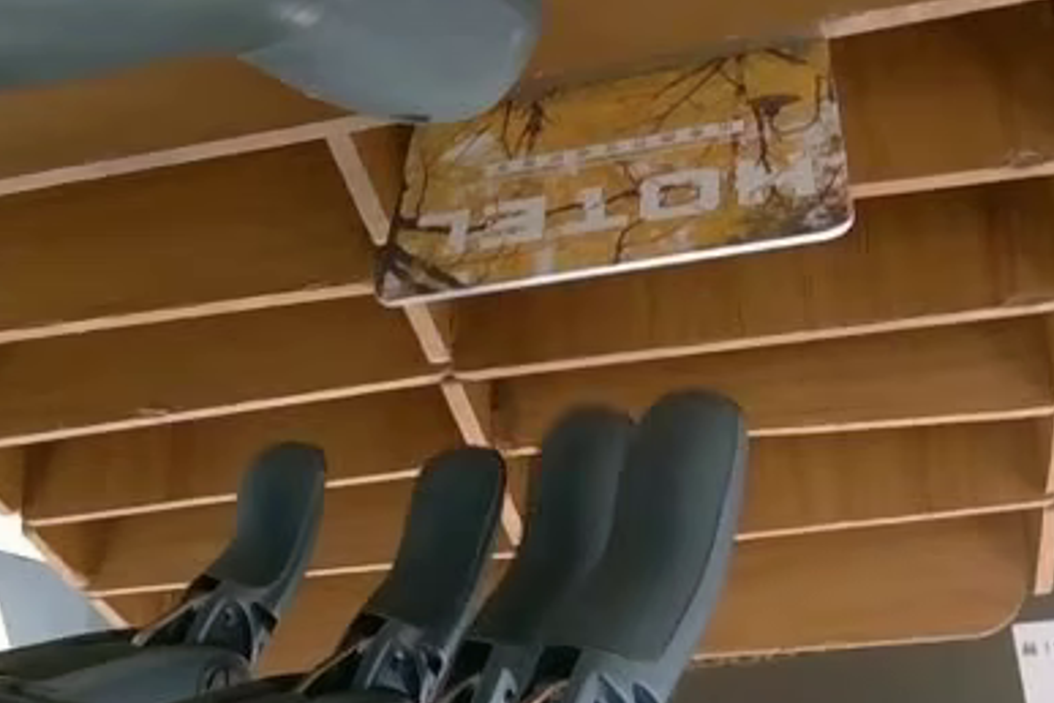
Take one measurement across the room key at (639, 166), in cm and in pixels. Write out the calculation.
Real size: about 5.1 cm
Edge pixels: (396, 205), (842, 135)
Apparent size = sqrt((842 - 396)^2 + (205 - 135)^2) = 451 px
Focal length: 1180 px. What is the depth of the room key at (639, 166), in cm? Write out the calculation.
Depth = focal length * real size / apparent size = 1180 * 5.1 / 451 = 13.3 cm
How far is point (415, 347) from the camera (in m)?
0.191
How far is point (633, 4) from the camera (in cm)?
14.3
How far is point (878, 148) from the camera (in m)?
0.156
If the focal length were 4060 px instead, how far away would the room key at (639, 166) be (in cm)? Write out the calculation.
Depth = focal length * real size / apparent size = 4060 * 5.1 / 451 = 45.9 cm
